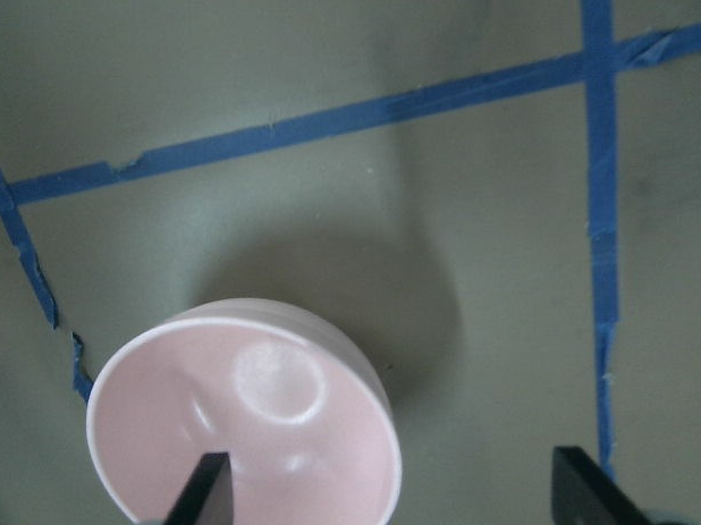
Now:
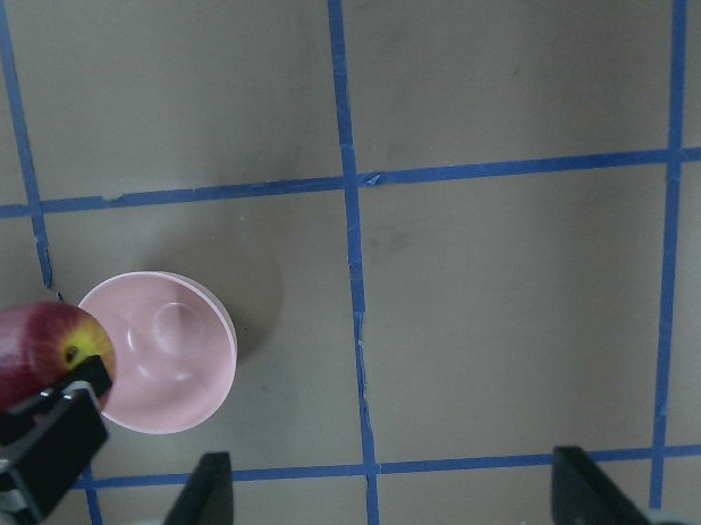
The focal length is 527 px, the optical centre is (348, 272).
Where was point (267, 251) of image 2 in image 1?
[423, 228]
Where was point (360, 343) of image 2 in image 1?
[606, 377]
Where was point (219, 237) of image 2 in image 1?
[330, 212]
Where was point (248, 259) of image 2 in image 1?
[389, 246]
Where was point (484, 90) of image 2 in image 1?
out of view
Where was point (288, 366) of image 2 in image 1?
[472, 420]
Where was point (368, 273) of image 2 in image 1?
[629, 250]
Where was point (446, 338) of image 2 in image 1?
out of view
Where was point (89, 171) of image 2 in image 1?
[73, 117]
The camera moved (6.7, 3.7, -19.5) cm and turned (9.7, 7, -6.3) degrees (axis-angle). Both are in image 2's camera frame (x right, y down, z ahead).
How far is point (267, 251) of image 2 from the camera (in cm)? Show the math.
Match in image 1: (423, 228)
Lens distortion: small
Without the rotation = (423, 228) rotated by (-9.7, -7, 6.3) degrees = (358, 322)
Disparity in x = 358 − 267 = 91 px
Pixels from centre = 358 − 348 = 10 px
Depth = (focal length × move right − pixels from centre × move ahead) / disparity = (527 × 6.7 − 10 × (-19.5)) / 91 = (3530.9 − (-195)) / 91 = 3725.9 / 91 = 40.9 cm
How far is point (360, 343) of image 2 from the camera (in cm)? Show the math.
Match in image 1: (606, 377)
Lens distortion: small
Without the rotation = (606, 377) rotated by (-9.7, -7, 6.3) degrees = (524, 491)
Disparity in x = 524 − 360 = 164 px
Pixels from centre = 524 − 348 = 176 px
Depth = (focal length × move right − pixels from centre × move ahead) / disparity = (527 × 6.7 − 176 × (-19.5)) / 164 = (3530.9 − (-3432)) / 164 = 6962.9 / 164 = 42.5 cm
